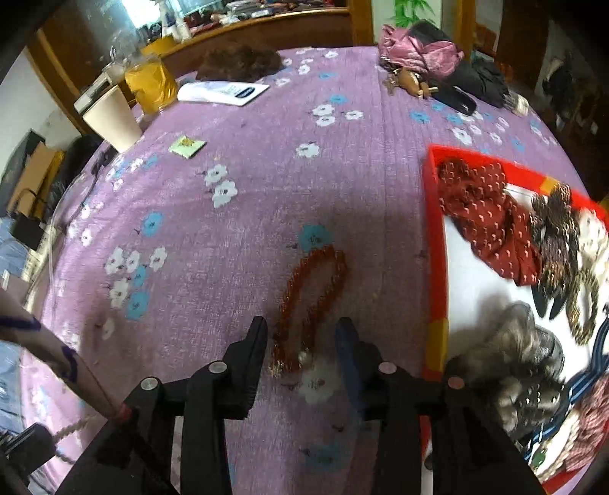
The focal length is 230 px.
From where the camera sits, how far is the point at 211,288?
0.489 feet

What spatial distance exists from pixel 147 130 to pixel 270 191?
30.0 centimetres

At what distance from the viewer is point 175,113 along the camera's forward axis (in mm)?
279

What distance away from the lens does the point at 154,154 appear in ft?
0.77

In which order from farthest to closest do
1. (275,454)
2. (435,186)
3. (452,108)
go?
(452,108) → (435,186) → (275,454)

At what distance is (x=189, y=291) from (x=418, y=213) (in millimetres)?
170

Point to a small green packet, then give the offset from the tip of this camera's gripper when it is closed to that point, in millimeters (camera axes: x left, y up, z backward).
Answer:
[187,145], offset (128, 168, -88)

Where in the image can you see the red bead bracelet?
(312, 301)

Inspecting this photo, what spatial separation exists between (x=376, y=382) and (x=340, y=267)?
79 mm

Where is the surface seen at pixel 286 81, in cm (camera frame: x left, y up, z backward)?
(1.9, 25.4, -25.5)

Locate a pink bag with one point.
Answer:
(417, 51)

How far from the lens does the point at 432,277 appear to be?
0.408 feet

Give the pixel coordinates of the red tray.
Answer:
(438, 244)

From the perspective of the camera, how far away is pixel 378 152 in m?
0.17

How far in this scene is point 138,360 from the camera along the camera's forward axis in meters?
0.14

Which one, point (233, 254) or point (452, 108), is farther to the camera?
point (452, 108)

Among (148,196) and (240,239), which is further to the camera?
(148,196)

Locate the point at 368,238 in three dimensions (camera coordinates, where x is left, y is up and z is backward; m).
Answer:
(-0.043, 0.015, -0.146)

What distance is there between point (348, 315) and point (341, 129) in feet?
0.56

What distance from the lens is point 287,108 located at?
221 mm

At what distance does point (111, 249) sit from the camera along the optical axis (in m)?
0.18
